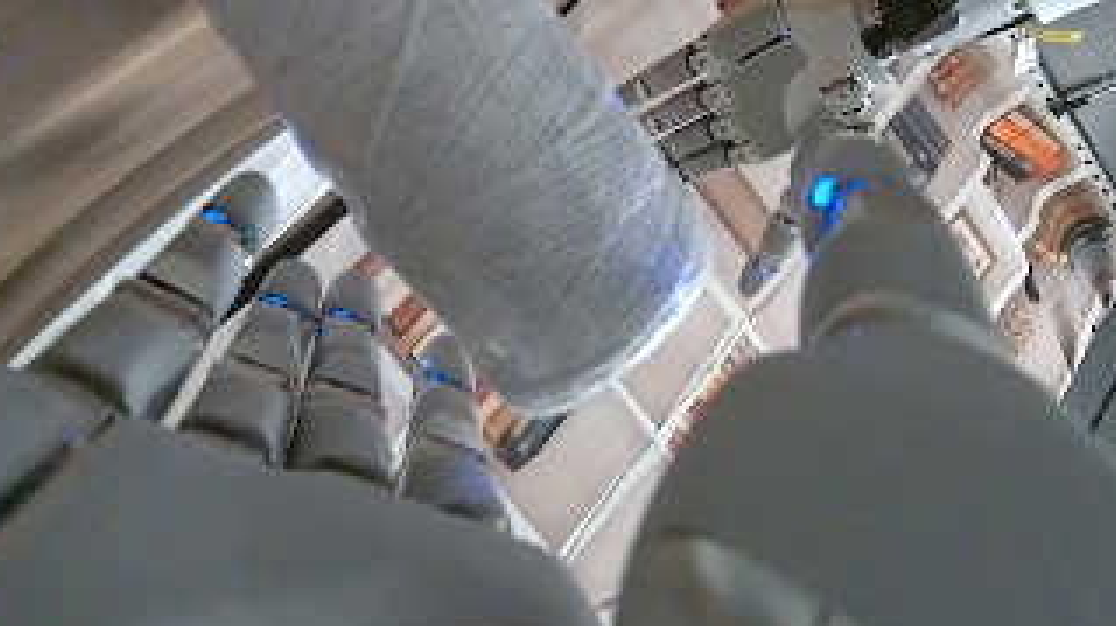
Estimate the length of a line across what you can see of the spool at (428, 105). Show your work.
Physical span ≈ 4.4 cm
Edge pixels: (331, 176), (555, 14)
Apparent span = √((555 − 331)² + (176 − 14)²) = 276 px
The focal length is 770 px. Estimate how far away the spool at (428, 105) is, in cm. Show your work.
Distance = focal length × physical span / apparent span = 770 × 4.4 / 276 = 12.3 cm
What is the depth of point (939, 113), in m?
1.080
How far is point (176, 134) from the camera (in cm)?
22.2
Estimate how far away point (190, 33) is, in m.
0.171
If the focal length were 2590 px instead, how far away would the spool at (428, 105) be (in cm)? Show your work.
Distance = focal length × physical span / apparent span = 2590 × 4.4 / 276 = 41.3 cm
